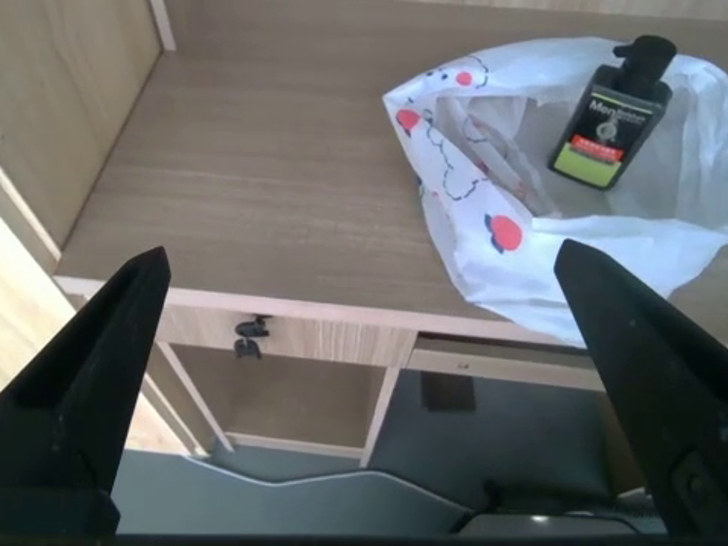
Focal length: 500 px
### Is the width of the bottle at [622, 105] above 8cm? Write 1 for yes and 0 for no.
0

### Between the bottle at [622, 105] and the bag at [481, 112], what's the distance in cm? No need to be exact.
Roughly 14cm.

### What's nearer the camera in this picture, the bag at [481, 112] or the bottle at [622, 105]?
the bottle

